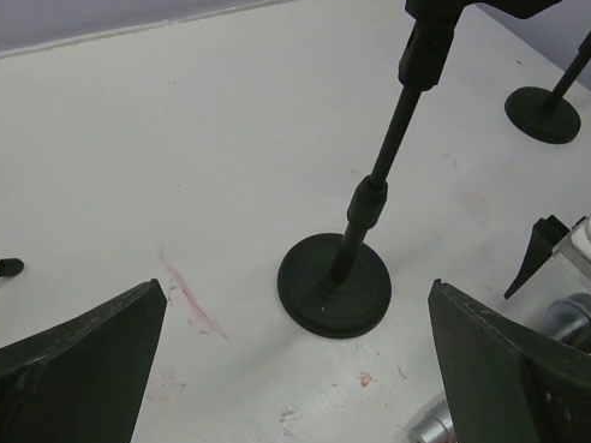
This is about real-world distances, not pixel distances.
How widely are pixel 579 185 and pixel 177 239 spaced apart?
20.05 inches

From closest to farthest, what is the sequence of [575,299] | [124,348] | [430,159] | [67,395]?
[67,395], [124,348], [575,299], [430,159]

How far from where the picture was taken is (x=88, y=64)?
1.971ft

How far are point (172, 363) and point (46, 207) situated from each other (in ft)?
0.675

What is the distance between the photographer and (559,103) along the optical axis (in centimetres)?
66.0

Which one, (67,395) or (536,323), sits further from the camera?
(536,323)

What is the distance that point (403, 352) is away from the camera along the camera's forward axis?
1.382ft

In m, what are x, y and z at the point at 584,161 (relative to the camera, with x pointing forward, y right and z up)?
(0.629, 0.398, 0.083)

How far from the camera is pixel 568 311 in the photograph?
42.0 cm

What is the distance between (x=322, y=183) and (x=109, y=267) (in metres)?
0.239

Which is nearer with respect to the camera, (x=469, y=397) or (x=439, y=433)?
(x=469, y=397)

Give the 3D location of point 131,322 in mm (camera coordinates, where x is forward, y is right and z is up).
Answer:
(125, -43, -27)

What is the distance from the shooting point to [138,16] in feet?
2.192

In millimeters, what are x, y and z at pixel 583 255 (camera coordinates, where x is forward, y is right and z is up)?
(281, 178, -21)

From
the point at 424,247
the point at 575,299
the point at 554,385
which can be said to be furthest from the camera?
the point at 424,247

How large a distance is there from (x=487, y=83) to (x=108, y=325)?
2.372 ft

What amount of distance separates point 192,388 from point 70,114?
349 mm

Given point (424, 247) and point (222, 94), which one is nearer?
point (424, 247)

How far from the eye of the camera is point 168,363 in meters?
0.387

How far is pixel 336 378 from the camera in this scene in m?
0.398

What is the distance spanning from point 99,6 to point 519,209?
59.3 cm

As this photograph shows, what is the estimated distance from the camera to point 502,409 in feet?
0.298

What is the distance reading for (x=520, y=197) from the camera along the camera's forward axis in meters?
0.567
